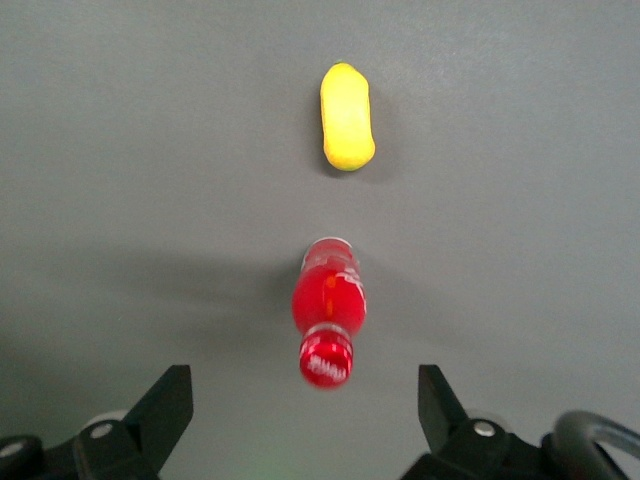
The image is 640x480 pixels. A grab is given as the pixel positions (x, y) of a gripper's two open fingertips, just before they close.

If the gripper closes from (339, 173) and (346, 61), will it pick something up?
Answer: Yes

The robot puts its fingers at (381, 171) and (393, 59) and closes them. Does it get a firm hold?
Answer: No

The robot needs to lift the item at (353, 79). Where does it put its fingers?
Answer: [[309, 123], [378, 114]]

